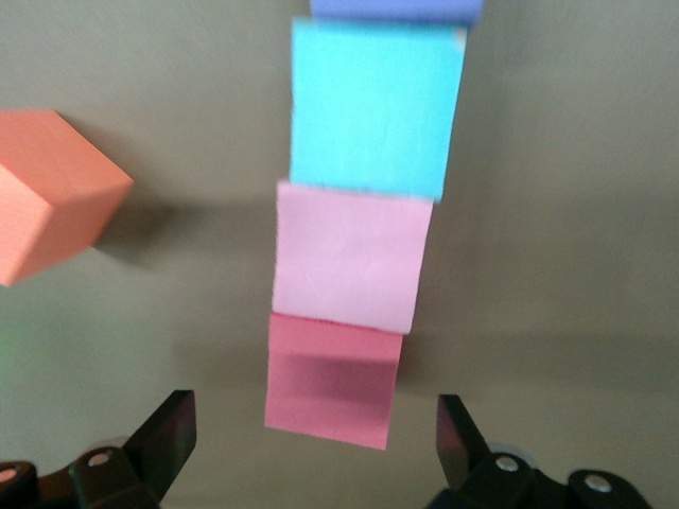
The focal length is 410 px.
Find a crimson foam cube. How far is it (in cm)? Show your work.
Position in the image: (333, 381)
Opposite edges: (267, 371), (394, 392)
Apparent size = sqrt((394 - 267)^2 + (392 - 371)^2) = 129 px
Real size: about 6.1 cm
Depth = focal length * real size / apparent size = 410 * 6.1 / 129 = 19.4 cm
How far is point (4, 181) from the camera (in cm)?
18.7
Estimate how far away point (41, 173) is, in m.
0.197
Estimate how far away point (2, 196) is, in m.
0.190
